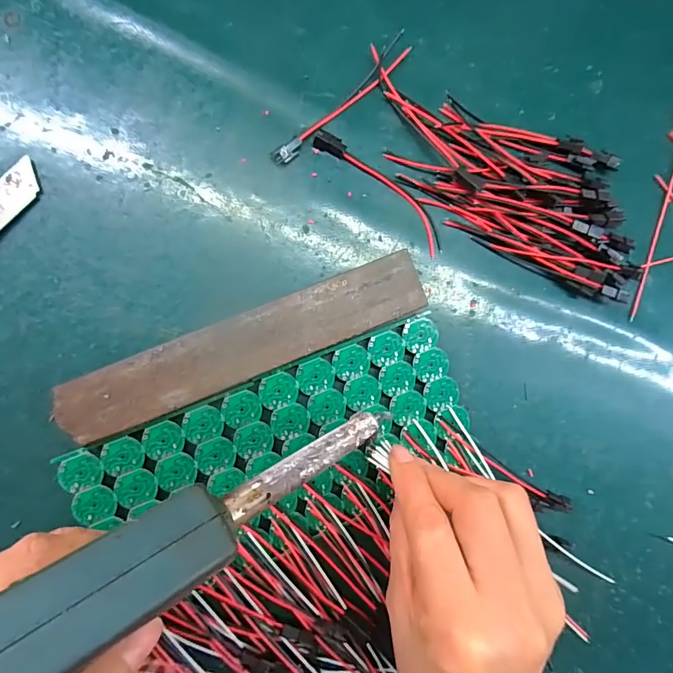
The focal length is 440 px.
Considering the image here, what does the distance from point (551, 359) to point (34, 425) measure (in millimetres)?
301

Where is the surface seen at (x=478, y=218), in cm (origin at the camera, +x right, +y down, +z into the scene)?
(8.6, -7.2, 26.7)

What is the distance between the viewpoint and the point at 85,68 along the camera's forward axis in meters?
0.24

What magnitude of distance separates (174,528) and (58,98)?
0.759 ft

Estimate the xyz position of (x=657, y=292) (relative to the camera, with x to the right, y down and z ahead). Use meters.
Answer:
(0.209, -0.028, 0.287)

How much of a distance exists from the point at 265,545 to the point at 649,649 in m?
0.26

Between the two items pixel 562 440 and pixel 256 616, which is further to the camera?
pixel 562 440

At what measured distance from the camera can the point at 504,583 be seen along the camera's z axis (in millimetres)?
177

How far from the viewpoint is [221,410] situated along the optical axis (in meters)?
0.24

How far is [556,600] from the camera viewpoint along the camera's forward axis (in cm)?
18.2

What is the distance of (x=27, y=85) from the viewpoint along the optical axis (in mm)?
231

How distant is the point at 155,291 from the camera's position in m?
0.24

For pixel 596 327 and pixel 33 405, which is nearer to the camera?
pixel 33 405

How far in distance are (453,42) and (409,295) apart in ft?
0.52

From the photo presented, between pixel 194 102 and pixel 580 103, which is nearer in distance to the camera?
pixel 194 102

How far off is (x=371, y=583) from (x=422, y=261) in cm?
18.6

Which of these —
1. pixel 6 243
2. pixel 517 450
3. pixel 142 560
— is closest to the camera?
pixel 142 560

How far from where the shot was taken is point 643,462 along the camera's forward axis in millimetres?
283

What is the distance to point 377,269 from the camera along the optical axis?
0.25 m

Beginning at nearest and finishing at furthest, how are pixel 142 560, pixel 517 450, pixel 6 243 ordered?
pixel 142 560 → pixel 6 243 → pixel 517 450

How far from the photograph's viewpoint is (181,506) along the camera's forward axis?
0.14m

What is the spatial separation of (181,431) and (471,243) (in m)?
0.20

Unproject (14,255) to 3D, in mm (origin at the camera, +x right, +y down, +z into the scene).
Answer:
(-169, -43, 231)
